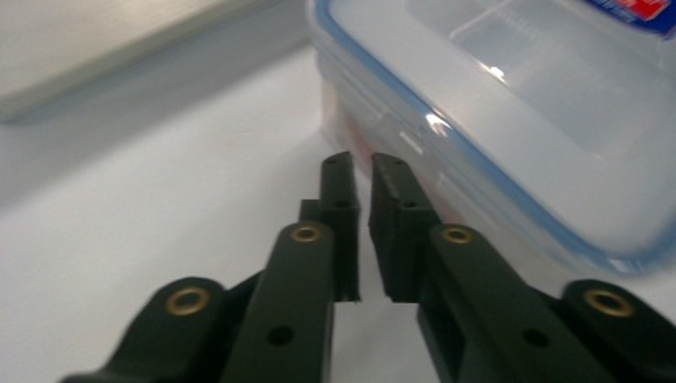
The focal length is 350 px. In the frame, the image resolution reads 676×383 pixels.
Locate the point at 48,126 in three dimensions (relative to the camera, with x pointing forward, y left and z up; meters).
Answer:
(0.159, 0.135, 0.030)

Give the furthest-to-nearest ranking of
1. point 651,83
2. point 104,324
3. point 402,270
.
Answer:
1. point 651,83
2. point 104,324
3. point 402,270

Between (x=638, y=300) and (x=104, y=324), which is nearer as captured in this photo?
(x=638, y=300)

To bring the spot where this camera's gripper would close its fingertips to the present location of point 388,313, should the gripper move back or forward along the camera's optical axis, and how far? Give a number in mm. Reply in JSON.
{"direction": "forward", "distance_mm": 23}

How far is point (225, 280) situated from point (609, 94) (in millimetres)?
221

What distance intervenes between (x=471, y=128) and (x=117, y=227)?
168 millimetres

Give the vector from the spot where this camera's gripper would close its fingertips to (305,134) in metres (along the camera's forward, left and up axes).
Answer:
(0.056, 0.026, 0.029)

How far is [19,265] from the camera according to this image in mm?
133

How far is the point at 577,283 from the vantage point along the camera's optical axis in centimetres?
6.4

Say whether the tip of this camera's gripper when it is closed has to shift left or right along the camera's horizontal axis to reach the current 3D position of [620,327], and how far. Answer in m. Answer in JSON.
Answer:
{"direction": "right", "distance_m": 0.035}

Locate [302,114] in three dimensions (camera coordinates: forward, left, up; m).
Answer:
(0.172, 0.018, 0.039)

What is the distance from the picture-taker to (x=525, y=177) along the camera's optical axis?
0.535 feet

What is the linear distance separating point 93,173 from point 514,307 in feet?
0.553

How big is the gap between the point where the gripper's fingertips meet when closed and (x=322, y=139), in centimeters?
6.4

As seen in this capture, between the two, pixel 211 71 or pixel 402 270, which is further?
pixel 211 71

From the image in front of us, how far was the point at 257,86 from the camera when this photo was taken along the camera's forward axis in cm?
17.8

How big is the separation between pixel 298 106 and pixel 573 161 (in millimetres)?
139

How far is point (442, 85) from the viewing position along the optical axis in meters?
0.184

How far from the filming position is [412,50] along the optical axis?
0.191 m

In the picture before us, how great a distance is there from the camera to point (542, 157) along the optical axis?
6.67 inches

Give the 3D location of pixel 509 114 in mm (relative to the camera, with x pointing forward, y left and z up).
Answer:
(180, -89, 41)

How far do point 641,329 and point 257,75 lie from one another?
17.6cm

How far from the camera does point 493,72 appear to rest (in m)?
0.191

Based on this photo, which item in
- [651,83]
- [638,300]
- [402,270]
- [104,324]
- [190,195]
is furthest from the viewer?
[651,83]

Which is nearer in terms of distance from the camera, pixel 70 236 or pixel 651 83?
pixel 70 236

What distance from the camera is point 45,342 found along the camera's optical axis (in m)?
0.122

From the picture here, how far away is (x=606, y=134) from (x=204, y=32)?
0.220 metres
